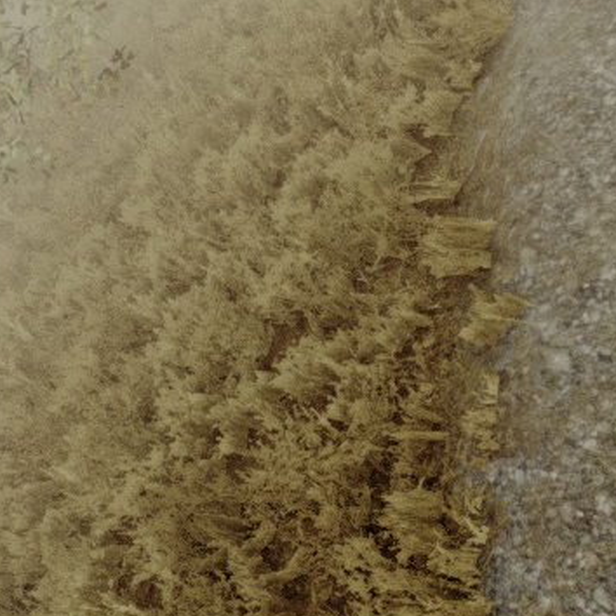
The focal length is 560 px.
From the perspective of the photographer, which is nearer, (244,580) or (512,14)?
(244,580)

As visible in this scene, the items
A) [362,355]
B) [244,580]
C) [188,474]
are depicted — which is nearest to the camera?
[244,580]

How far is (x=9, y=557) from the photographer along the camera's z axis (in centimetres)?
469

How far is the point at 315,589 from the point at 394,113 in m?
3.19

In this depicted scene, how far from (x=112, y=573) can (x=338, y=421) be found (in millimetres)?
2057

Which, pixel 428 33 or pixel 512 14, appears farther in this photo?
pixel 428 33

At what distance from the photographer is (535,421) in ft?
8.03

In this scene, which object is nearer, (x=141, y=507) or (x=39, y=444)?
(x=141, y=507)

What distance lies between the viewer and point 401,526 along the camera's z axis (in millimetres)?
2815

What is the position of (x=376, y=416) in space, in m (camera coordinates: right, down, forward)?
(0.39, 0.63, 3.19)

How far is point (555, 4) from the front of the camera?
343 centimetres

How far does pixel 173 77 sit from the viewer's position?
6.66 meters

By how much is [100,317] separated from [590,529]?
13.4 ft

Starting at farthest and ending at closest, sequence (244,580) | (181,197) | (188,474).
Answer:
(181,197) > (188,474) > (244,580)

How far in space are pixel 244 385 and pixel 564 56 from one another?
271 centimetres

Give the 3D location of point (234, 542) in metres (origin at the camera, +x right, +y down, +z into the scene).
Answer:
(-0.47, 1.49, 3.44)

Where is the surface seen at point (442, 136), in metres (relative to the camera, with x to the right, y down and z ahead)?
(0.96, -1.21, 4.08)

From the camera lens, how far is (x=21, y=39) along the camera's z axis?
5547mm

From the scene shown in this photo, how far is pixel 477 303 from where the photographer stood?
2.72 meters

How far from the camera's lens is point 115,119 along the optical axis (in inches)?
282

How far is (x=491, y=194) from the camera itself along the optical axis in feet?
10.9

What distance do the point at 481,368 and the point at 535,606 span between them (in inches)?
44.4

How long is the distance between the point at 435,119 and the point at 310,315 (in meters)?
1.70
